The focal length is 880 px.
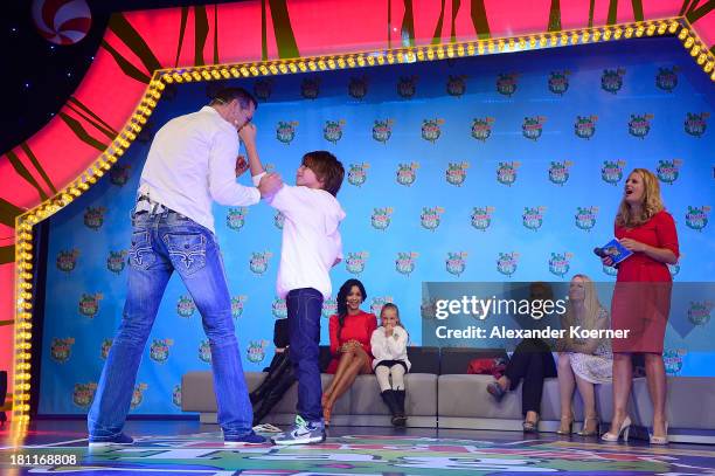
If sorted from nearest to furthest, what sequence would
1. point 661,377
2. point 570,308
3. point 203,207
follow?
point 203,207
point 661,377
point 570,308

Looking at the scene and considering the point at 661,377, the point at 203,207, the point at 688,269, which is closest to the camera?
the point at 203,207

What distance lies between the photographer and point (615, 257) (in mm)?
5273

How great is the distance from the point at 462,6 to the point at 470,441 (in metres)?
3.33

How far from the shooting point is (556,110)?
25.7 ft

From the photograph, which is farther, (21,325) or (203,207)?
(21,325)

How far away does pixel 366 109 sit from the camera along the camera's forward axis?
8.16m

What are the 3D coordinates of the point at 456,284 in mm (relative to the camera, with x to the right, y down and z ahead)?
(875, 414, 7805)

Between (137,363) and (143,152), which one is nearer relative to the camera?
(137,363)

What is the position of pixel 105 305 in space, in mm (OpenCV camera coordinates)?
(-2359, 635, 8250)

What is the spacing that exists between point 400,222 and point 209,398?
7.81 ft

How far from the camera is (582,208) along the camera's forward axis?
773 centimetres

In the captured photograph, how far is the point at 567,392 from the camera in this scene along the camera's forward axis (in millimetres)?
6000

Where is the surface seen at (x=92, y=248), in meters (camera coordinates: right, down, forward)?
(-2.50, 0.10, 8.33)

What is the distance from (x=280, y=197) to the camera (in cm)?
430

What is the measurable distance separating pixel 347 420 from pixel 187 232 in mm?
3260

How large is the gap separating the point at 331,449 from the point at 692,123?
5106mm

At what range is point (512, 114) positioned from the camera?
7.91m

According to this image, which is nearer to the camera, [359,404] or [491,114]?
[359,404]

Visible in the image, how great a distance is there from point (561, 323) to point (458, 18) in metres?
2.37

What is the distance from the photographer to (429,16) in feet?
21.8

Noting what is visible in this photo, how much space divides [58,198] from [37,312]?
1594 millimetres

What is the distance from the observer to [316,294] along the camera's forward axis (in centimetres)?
429
